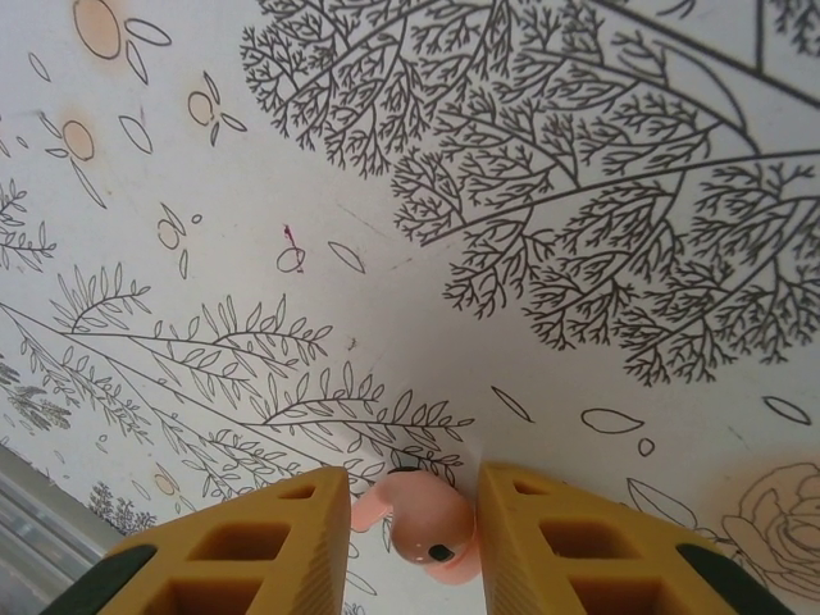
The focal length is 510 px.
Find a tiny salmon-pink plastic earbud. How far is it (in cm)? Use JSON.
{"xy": [433, 532], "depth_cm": 8.6}
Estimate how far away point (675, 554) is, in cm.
6.2
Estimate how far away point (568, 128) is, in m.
0.06
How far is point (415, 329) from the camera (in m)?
0.09
